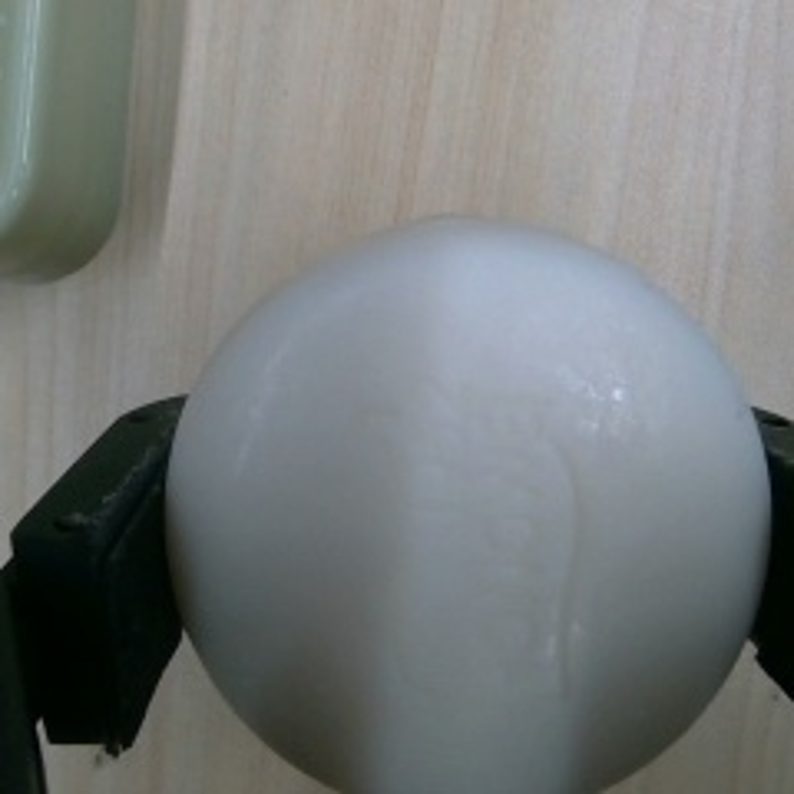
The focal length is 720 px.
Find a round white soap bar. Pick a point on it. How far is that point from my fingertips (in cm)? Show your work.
Where the fingertips would meet: pixel (445, 445), depth ≈ 11.4 cm
Round white soap bar: pixel (468, 504), depth ≈ 6.7 cm
Forward = object depth − fingertip depth = 6.7 − 11.4 = -4.7 cm
Right of the fingertips ≈ -0.2 cm
Down from the fingertips ≈ 0.2 cm
Straight-line distance = √(forward² + right² + down²) = √((-4.7)² + (-0.2)² + 0.2²) = 4.7 cm
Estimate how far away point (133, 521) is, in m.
0.073
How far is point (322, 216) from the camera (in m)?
0.151
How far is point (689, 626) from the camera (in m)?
0.070
